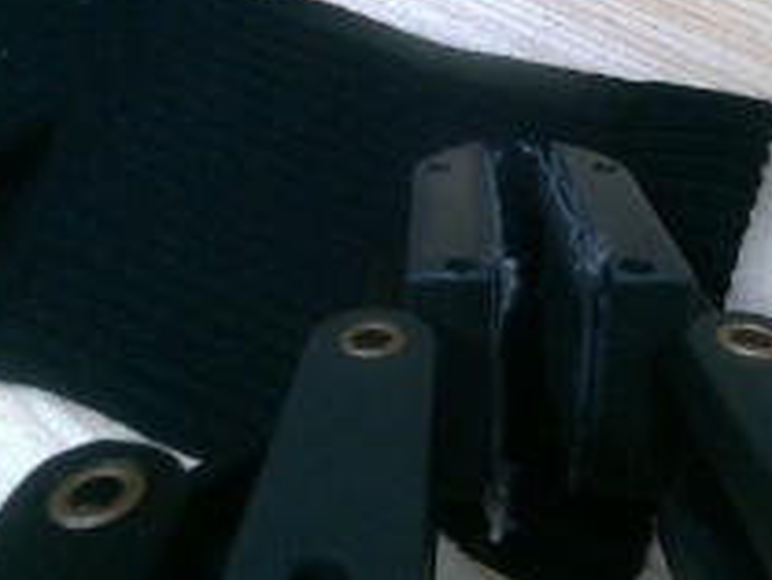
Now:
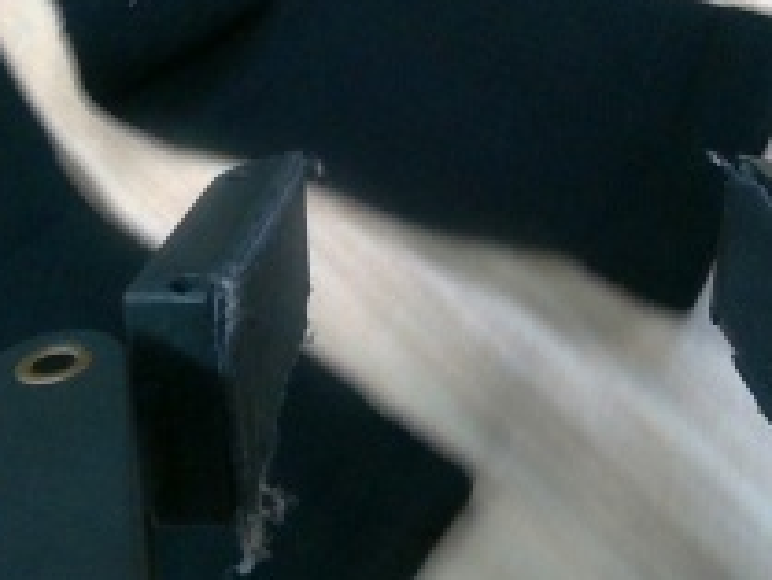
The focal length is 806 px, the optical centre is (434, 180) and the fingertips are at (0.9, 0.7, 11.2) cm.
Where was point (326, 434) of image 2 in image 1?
out of view
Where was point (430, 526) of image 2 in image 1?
out of view
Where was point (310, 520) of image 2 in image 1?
out of view
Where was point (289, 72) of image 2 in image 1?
[64, 242]
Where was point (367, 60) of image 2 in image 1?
[167, 214]
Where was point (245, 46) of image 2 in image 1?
[8, 209]
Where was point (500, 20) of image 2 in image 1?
[344, 134]
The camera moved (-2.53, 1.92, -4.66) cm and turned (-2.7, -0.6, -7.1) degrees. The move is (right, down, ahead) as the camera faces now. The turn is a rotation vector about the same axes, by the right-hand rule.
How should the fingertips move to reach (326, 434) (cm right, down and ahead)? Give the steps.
Match in image 1: out of view, so can't triangulate
Depth ≈ 13.5 cm
Right of the camera = (x - centre x) · depth / focal length = (326 - 434) · 13.5 / 806 = -1.8 cm
Down from the camera = (y - centre y) · depth / focal length = (434 - 180) · 13.5 / 806 = 4.3 cm
Offset = (right, down, depth) - fingertips = (-1.8, 4.3, 13.5) - (0.9, 0.7, 11.2) = (-2.7, 3.6, 2.3) cm
Between the fingers? no
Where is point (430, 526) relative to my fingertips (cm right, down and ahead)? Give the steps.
Match in image 1: out of view, so can't triangulate
Depth ≈ 13.2 cm
Right of the camera = (x - centre x) · depth / focal length = (430 - 434) · 13.2 / 806 = -0.1 cm
Down from the camera = (y - centre y) · depth / focal length = (526 - 180) · 13.2 / 806 = 5.7 cm
Offset = (right, down, depth) - fingertips = (-0.1, 5.7, 13.2) - (0.9, 0.7, 11.2) = (-1.0, 5.0, 2.0) cm
Between the fingers? no
